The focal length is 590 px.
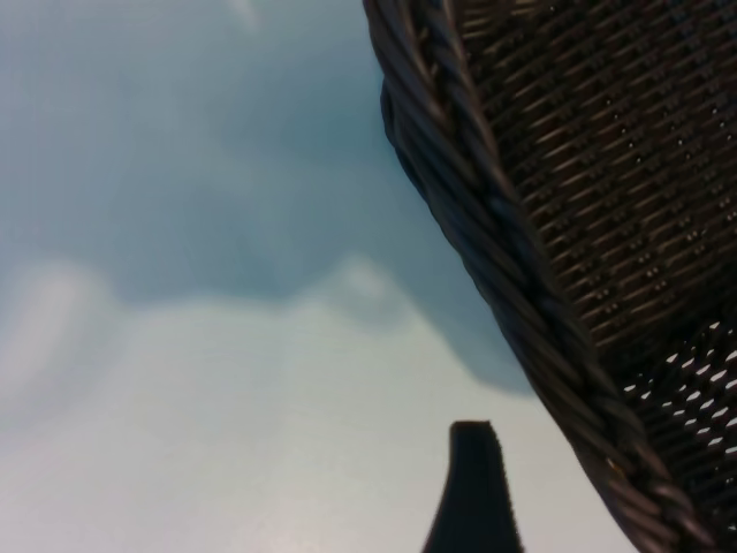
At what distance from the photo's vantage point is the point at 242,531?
7.11 inches

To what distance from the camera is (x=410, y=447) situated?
0.19 metres

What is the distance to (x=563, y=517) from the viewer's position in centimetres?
21.1

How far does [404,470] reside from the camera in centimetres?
19.1

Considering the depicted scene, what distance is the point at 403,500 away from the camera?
7.52 inches

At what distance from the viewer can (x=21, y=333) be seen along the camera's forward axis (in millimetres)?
163
